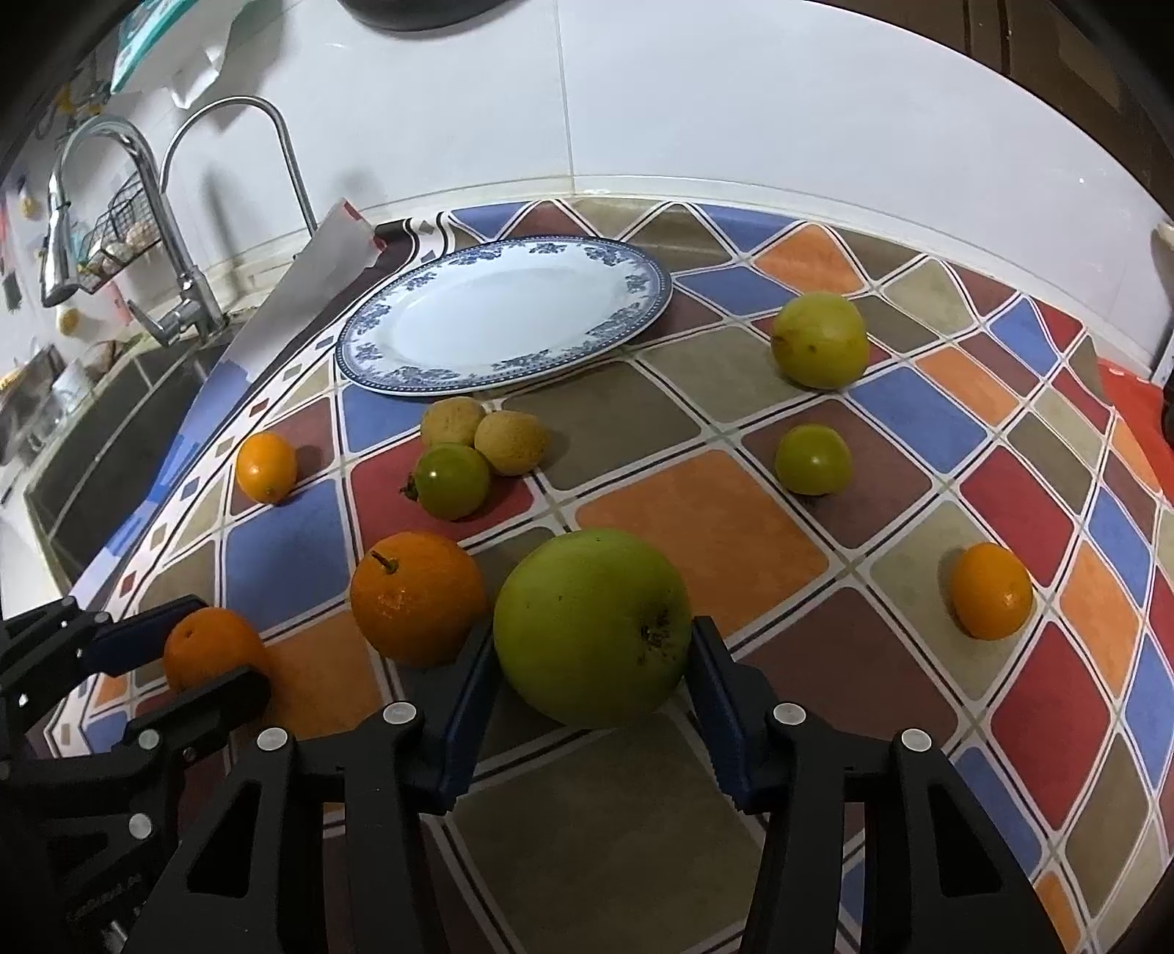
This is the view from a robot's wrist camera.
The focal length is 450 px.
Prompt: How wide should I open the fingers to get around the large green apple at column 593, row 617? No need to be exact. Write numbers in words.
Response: Four centimetres

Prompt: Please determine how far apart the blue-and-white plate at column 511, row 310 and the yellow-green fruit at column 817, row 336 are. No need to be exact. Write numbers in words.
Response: Eighteen centimetres

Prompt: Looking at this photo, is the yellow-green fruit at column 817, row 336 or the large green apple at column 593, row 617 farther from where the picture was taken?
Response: The yellow-green fruit

